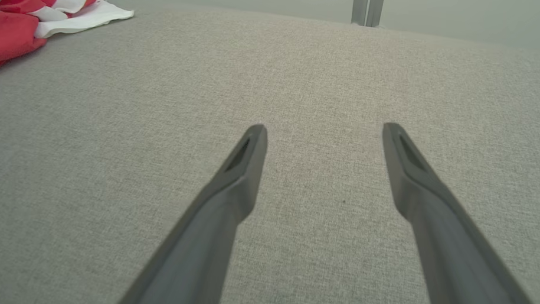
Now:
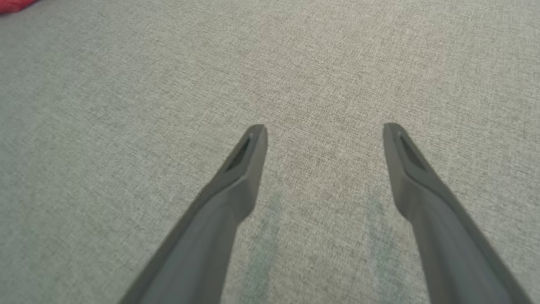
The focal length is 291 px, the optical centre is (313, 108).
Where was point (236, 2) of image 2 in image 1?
[157, 63]
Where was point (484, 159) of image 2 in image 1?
[311, 129]
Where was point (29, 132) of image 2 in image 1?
[3, 163]
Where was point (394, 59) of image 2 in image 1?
[263, 86]
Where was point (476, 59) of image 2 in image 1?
[312, 80]
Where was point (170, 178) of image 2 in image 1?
[119, 169]
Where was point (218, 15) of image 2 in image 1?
[145, 73]
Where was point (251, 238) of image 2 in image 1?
[176, 189]
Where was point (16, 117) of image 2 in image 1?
out of view
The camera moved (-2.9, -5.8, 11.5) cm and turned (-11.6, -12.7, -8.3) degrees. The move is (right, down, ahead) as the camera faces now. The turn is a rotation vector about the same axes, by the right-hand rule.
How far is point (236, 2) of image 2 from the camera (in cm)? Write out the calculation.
Match in image 1: (157, 63)
Lens distortion: small
Corrected for the turn = (157, 63) rotated by (11.6, 12.7, 8.3) degrees = (238, -11)
Parallax in y = -11 − 2 = -13 px
Pixels from centre = -11 − 108 = -119 px
Depth = (focal length × move down − pixels from centre × move ahead) / parallax = (291 × (-5.8) − (-119) × 11.5) / (-13) = (-1687.8 − (-1368.5)) / (-13) = -319.3 / (-13) = 24.6 cm
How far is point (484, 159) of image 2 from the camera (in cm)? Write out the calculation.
Match in image 1: (311, 129)
Lens distortion: small
Corrected for the turn = (311, 129) rotated by (11.6, 12.7, 8.3) degrees = (378, 74)
Parallax in x = 378 − 484 = -106 px
Pixels from centre = 378 − 313 = 65 px
Depth = (focal length × move right − pixels from centre × move ahead) / parallax = (291 × (-2.9) − 65 × 11.5) / (-106) = (-843.9 − 747.5) / (-106) = -1591.4 / (-106) = 15.0 cm
